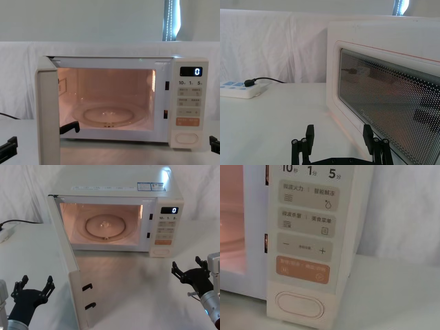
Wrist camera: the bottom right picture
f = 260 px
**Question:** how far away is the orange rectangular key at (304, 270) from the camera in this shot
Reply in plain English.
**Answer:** The orange rectangular key at (304, 270) sits 270 millimetres from the camera.

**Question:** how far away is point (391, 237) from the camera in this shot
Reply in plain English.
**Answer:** Point (391, 237) sits 606 millimetres from the camera.

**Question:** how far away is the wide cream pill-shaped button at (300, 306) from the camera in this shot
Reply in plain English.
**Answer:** The wide cream pill-shaped button at (300, 306) sits 289 millimetres from the camera.

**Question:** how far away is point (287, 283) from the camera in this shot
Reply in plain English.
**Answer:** Point (287, 283) sits 281 millimetres from the camera.

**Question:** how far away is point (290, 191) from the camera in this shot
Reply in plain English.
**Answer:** Point (290, 191) sits 243 millimetres from the camera.

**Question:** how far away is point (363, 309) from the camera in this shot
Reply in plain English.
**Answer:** Point (363, 309) sits 369 millimetres from the camera.

